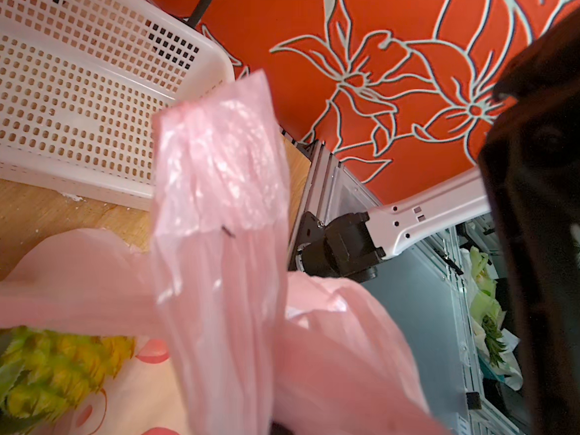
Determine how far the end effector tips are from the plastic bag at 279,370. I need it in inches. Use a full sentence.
The distance separating the plastic bag at 279,370 from the fingertips is 0.6in.

